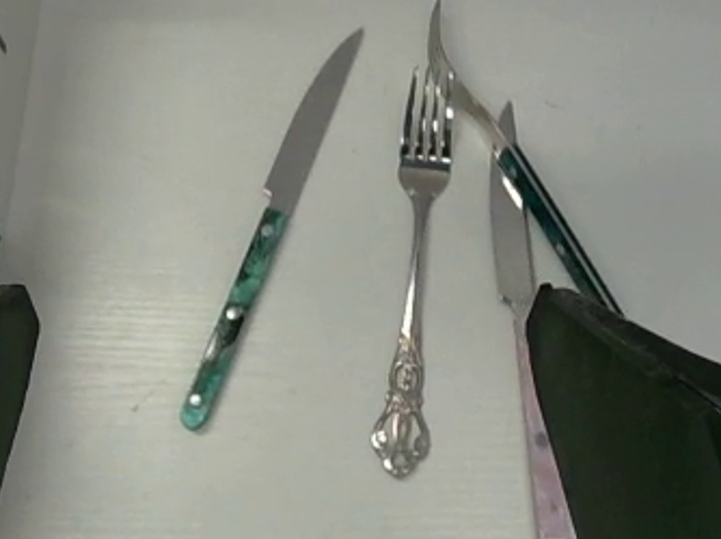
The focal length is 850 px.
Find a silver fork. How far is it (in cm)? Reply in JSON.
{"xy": [400, 438], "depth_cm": 38.8}
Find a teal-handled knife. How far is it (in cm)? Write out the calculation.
Position in the image: (309, 126)
Edge pixels: (188, 426), (341, 44)
Span in the image = √((341 − 188)² + (426 − 44)²) = 412 px
Physical span ≈ 22.1 cm
Depth = focal length × physical span ÷ span in the image = 850 × 22.1 ÷ 412 = 45.6 cm
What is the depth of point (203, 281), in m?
0.427
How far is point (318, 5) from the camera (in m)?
0.489
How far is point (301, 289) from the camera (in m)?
0.421
